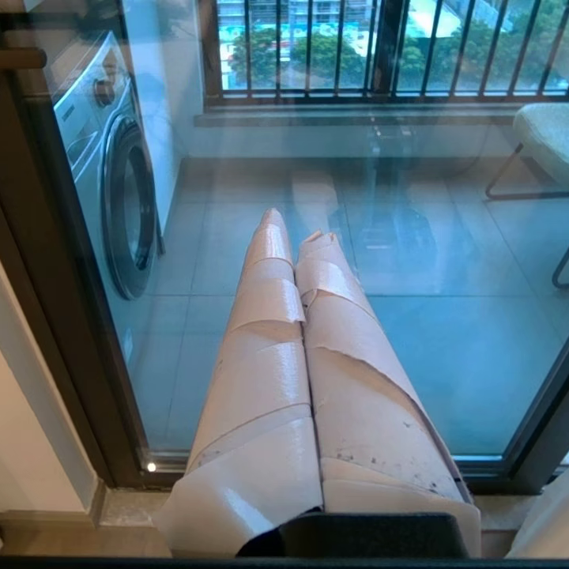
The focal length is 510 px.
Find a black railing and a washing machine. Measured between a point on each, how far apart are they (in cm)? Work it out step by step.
Black railing: at (390, 50), depth ~ 59.9 cm
Washing machine: at (95, 107), depth ~ 65.8 cm
Gap across the image ~ 36.8 cm
Depth gap = 65.8 - 59.9 = 5.9 cm
Straight-line distance = sqrt(gap across the image**2 + depth gap**2) = sqrt(36.8**2 + 5.9**2) = 37.3 cm
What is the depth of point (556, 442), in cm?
101.7
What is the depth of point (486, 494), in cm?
122.4
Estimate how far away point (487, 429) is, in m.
1.13
